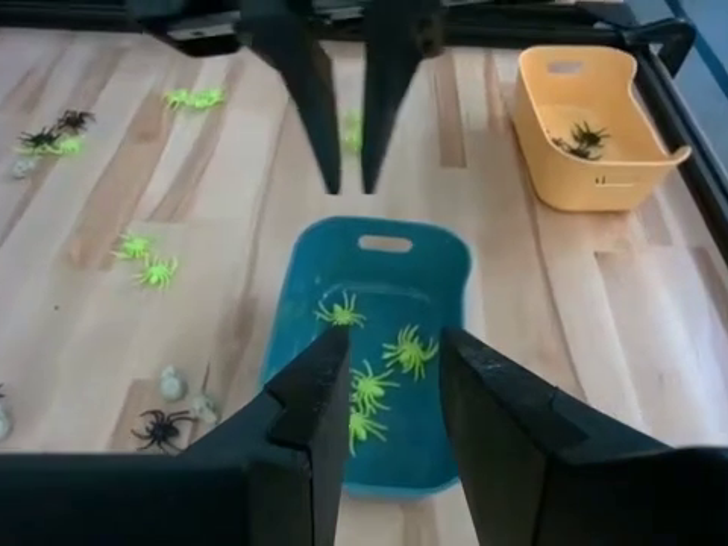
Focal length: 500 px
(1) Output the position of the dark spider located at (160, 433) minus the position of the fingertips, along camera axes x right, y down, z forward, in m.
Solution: [-0.122, 0.074, 0.168]
